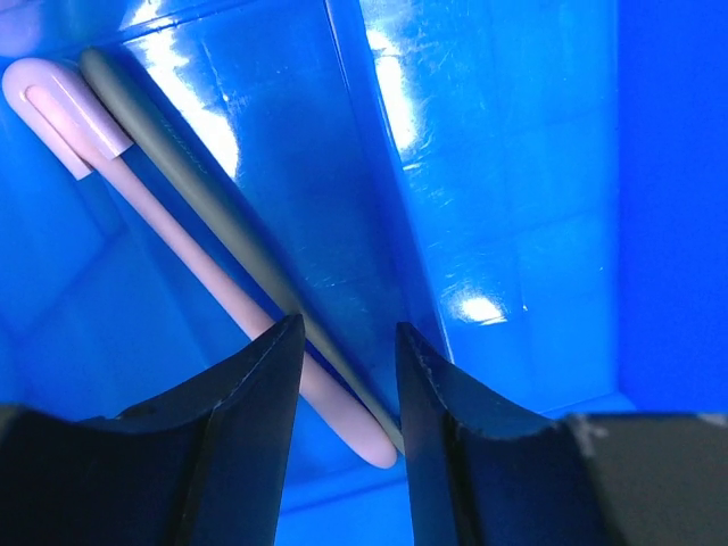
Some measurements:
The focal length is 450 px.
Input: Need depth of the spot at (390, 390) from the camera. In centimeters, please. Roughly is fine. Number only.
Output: 18
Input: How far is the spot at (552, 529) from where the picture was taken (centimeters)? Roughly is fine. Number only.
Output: 3
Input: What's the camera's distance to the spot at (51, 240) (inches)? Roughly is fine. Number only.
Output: 4
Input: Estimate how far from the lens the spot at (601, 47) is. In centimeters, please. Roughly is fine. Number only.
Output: 13
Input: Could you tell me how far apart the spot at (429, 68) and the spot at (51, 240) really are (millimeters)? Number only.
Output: 111
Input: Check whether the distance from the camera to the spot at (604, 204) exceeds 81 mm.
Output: Yes.
